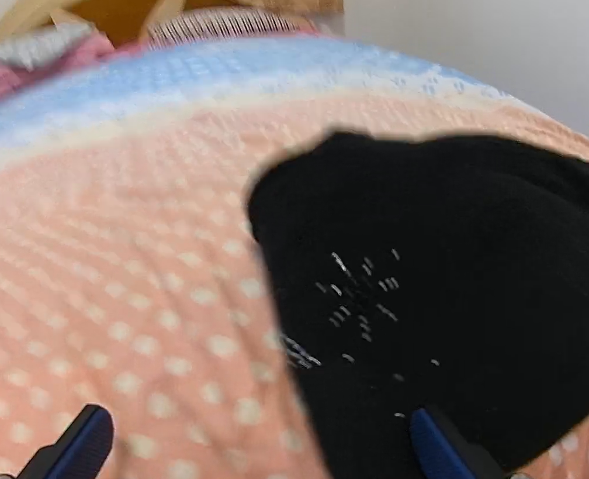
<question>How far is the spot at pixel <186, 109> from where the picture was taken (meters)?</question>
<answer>0.420 m or so.</answer>
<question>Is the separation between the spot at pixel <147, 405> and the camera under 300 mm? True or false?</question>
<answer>True</answer>
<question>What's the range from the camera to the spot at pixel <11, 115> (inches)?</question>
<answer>Roughly 23.2 in from the viewpoint.</answer>
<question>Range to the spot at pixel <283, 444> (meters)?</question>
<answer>Roughly 0.109 m.</answer>
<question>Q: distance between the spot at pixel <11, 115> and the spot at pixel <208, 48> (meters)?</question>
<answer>Roughly 0.587 m.</answer>
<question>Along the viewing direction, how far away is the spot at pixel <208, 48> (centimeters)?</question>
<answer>Approximately 94.9 cm.</answer>
